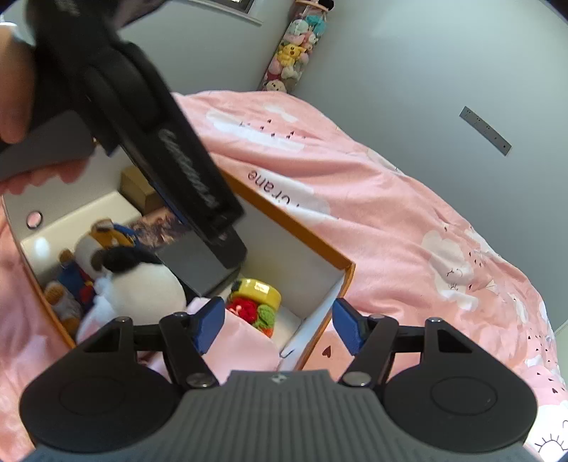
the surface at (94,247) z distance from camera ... 8.0in.
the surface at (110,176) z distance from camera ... 11.1in.
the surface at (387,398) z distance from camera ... 1.9in.
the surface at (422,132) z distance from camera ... 61.4in.
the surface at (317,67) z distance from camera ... 70.5in.
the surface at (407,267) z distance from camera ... 15.1in.
